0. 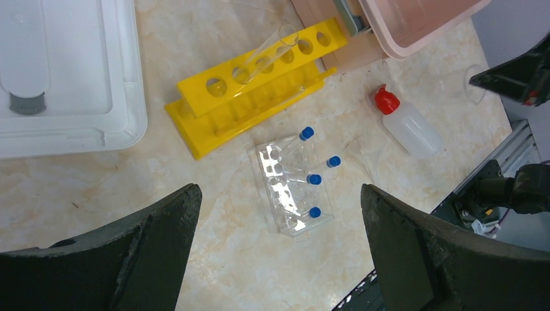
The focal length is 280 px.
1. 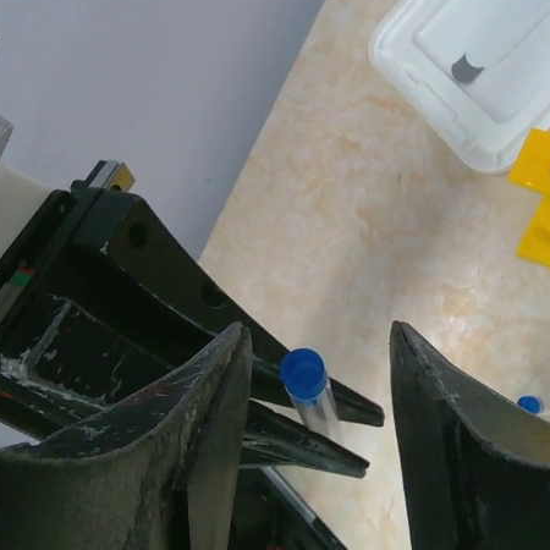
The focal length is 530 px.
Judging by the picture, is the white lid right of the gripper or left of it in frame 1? Right
